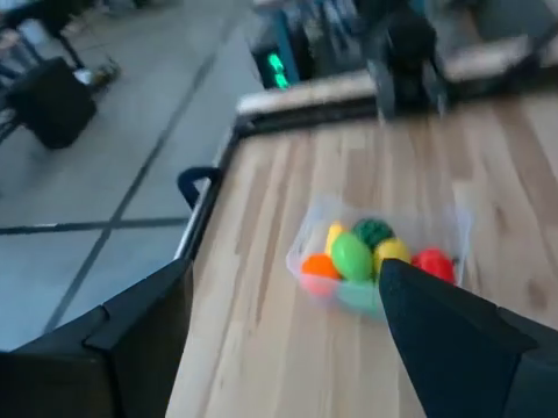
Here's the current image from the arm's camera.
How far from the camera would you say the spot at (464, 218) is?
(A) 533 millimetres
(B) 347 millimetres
A

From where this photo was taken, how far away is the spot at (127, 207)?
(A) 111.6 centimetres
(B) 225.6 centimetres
B

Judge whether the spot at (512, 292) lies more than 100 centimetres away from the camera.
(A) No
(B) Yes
A

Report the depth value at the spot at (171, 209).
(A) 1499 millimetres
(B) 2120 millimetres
B

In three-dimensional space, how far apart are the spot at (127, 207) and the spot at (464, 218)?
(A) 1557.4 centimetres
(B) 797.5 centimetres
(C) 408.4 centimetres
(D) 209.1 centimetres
D

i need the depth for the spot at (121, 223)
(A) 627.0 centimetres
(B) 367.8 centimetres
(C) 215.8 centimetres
C

